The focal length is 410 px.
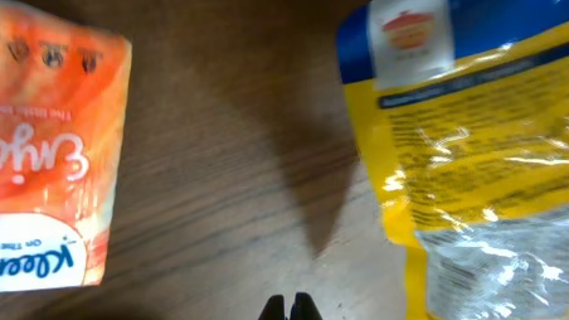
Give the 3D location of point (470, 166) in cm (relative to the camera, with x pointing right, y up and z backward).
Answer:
(6.3, -0.2, -13.8)

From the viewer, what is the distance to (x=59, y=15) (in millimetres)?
128

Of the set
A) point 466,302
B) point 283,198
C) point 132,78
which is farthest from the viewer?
point 283,198

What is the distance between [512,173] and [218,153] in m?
0.109

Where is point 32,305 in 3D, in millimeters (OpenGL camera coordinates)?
(-90, -52, -146)

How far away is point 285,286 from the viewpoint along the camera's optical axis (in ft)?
0.676

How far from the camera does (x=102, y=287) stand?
0.514ft

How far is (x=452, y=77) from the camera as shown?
0.129 metres

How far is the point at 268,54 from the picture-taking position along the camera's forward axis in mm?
168

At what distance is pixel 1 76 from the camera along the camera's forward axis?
0.102 metres

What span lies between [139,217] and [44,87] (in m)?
0.066

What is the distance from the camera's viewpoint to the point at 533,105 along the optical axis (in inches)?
4.85

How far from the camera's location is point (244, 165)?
176mm

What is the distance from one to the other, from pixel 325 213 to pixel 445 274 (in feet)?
0.214

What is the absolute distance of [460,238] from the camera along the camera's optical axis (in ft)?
0.496

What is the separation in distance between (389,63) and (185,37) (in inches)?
2.87

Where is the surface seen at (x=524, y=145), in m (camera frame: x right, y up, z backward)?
(0.077, 0.005, -0.128)

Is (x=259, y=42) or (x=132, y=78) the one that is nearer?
(x=132, y=78)

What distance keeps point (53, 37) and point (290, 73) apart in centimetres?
9.4

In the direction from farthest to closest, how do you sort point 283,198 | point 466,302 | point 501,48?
1. point 283,198
2. point 466,302
3. point 501,48

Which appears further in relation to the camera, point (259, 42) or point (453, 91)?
point (259, 42)

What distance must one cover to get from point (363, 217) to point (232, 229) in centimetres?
7.8

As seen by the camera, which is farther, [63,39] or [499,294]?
[499,294]
